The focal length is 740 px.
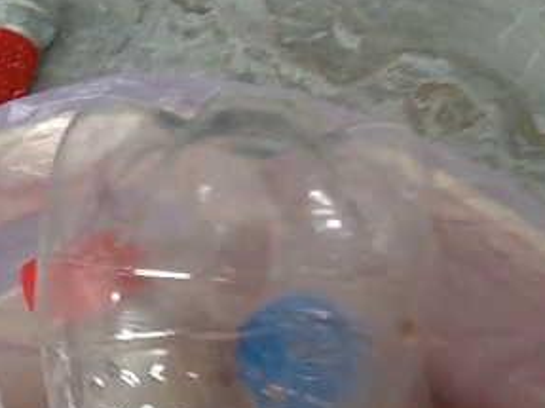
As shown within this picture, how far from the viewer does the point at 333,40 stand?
546 millimetres

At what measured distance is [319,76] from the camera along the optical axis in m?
0.535

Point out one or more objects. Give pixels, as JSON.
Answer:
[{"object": "clear bottle", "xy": [234, 395]}]

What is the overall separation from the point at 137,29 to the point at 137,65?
0.036 meters

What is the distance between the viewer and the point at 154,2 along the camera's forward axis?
0.620m

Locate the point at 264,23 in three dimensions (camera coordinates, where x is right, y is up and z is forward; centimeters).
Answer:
(-0.4, 13.4, 57.4)

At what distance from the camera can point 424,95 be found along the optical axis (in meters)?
0.500

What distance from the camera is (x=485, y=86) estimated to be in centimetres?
49.0

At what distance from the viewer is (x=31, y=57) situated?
0.601 metres

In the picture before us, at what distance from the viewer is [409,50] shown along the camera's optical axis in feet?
1.711

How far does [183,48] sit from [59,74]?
106 millimetres

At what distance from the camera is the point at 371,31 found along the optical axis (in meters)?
0.540

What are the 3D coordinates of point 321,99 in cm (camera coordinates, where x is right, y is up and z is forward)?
(3.5, 7.2, 52.5)
